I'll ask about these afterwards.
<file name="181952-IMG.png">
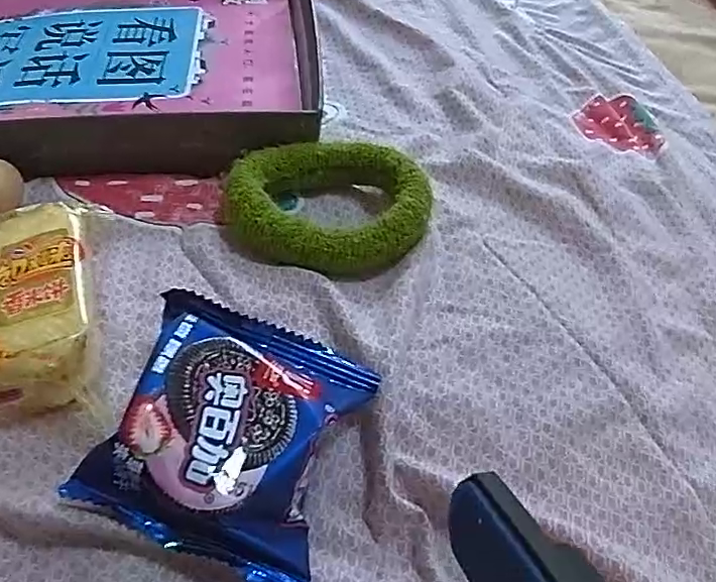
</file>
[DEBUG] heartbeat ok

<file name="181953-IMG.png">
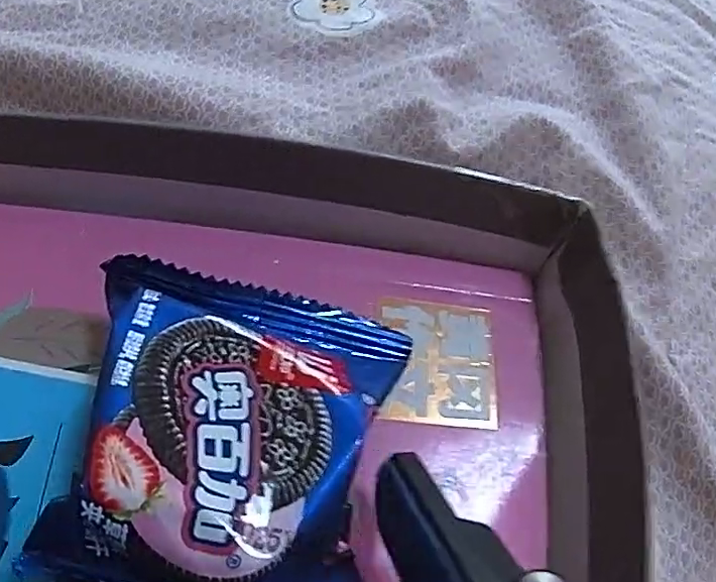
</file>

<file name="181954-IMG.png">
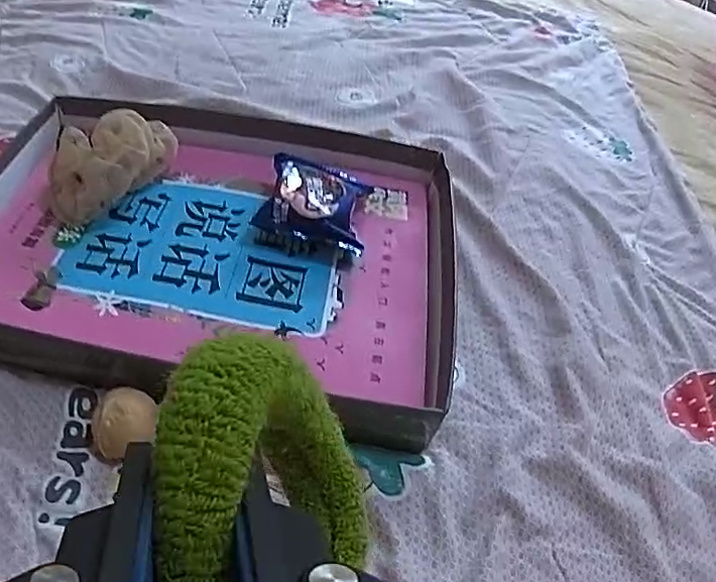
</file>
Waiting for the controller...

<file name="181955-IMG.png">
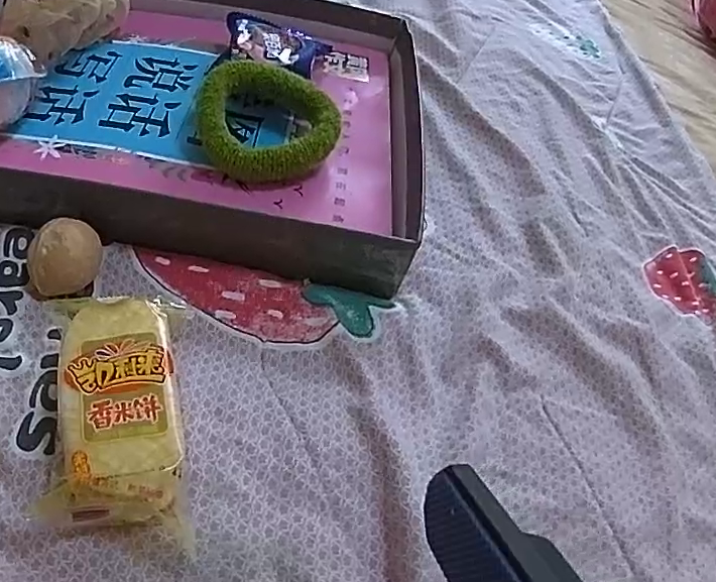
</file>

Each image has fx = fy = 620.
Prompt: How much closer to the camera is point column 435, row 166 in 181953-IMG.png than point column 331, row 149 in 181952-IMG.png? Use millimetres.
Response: 107 mm

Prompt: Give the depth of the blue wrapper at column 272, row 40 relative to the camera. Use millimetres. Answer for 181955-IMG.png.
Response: Approximately 356 mm

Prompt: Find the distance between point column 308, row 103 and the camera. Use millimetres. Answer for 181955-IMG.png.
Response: Approximately 325 mm

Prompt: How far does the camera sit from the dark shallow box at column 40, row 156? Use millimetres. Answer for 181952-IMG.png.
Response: Approximately 253 mm

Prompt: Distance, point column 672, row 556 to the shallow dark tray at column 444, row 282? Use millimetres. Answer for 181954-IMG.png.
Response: Approximately 205 mm

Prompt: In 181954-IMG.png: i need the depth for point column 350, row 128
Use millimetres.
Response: Approximately 497 mm

